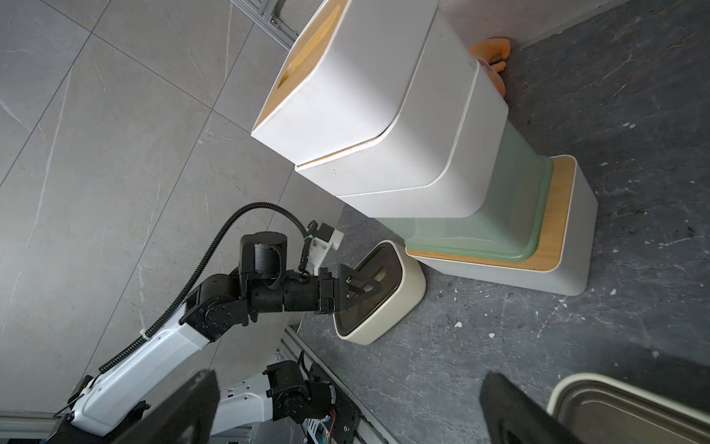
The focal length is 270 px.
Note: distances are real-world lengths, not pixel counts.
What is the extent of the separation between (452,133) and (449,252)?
190 mm

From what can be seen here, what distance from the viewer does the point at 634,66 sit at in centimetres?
37.6

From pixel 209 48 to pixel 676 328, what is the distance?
0.95 m

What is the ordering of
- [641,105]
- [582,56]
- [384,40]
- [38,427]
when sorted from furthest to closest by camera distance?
1. [38,427]
2. [582,56]
3. [641,105]
4. [384,40]

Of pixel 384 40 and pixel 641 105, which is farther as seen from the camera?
pixel 641 105

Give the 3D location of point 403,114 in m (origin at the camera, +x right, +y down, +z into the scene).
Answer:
(0.034, -0.070, 0.191)

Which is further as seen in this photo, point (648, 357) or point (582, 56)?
point (582, 56)

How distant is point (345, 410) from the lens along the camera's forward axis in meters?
0.52

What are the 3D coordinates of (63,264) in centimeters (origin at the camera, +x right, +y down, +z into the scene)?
(-61.1, 8.4, 56.4)

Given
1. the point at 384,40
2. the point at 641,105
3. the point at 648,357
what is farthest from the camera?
the point at 641,105

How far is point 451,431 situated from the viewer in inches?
14.57

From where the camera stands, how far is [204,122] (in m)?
0.70

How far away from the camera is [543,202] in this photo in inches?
11.87

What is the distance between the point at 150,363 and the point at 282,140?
33.2cm

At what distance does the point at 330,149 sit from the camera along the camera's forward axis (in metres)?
0.24

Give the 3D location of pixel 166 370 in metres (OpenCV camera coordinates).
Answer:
(-0.257, 0.189, 0.366)

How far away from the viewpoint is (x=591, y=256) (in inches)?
12.98

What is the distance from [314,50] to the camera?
7.32 inches

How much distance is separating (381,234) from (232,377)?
570mm

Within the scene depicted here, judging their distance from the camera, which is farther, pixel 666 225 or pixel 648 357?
pixel 666 225

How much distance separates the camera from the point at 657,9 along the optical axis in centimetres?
38.3

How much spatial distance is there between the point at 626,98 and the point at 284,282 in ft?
1.74

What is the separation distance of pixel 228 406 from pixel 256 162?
1.823ft
